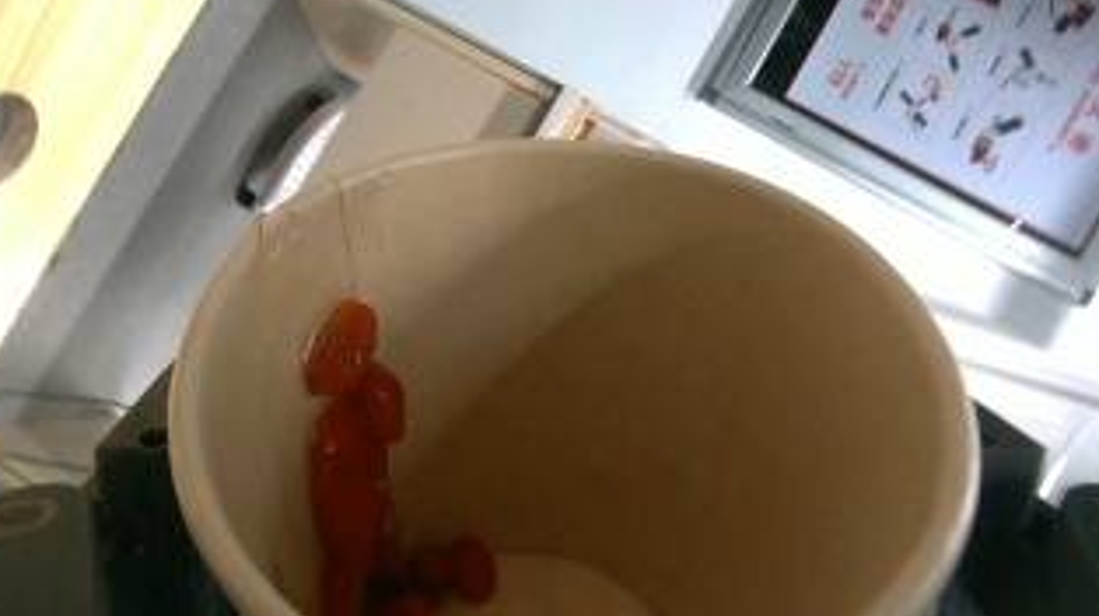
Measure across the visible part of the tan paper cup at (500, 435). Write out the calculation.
Actual span ≈ 6.9 cm
Opposite edges: (173, 435), (971, 435)
Span in pixels = 971 - 173 = 798 px
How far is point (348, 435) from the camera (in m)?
0.098
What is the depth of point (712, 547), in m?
0.114
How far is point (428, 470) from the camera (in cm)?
13.3
